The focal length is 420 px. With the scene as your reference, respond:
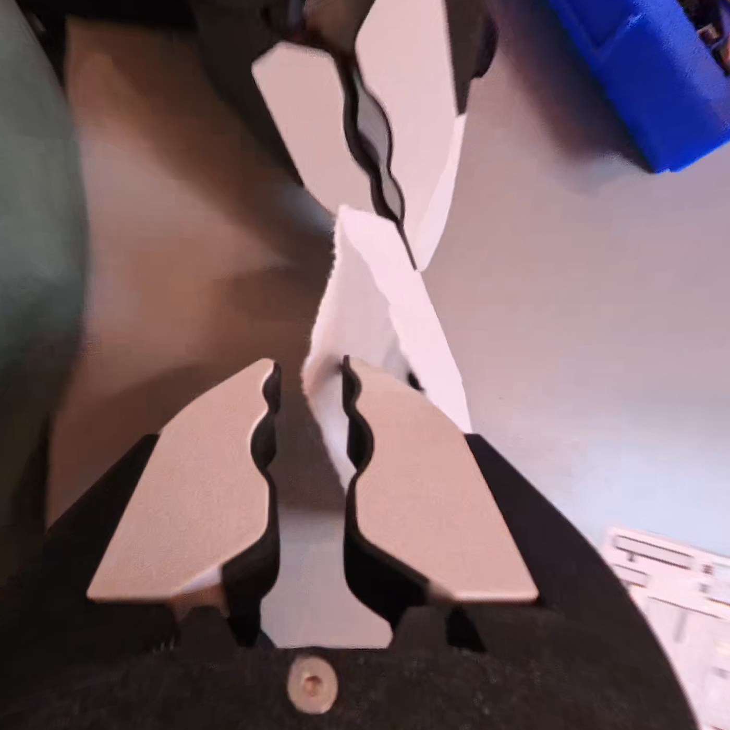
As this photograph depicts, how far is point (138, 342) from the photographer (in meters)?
0.203

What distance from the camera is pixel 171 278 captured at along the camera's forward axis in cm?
20.9

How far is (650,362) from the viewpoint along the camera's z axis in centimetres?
23.0

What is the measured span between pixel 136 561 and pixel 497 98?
26.9 centimetres

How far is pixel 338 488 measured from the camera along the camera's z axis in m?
0.204

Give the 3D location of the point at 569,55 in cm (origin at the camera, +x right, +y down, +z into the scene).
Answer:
(10.4, -16.2, 24.9)

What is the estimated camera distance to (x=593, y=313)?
0.757 ft

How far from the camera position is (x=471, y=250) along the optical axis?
0.229 m

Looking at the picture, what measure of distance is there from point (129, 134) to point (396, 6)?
0.525 feet

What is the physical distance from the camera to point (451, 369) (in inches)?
6.53

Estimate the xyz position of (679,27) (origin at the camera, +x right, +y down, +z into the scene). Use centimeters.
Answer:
(12.3, -13.5, 19.6)

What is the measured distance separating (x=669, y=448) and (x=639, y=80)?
0.169 metres

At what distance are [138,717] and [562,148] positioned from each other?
280mm

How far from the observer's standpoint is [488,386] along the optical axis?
22.0cm

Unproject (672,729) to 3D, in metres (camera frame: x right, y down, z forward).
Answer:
(0.035, 0.043, 0.052)

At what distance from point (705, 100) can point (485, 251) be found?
3.71 inches

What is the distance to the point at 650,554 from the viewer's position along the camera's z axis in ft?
0.701

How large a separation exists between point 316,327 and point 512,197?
6.06 inches
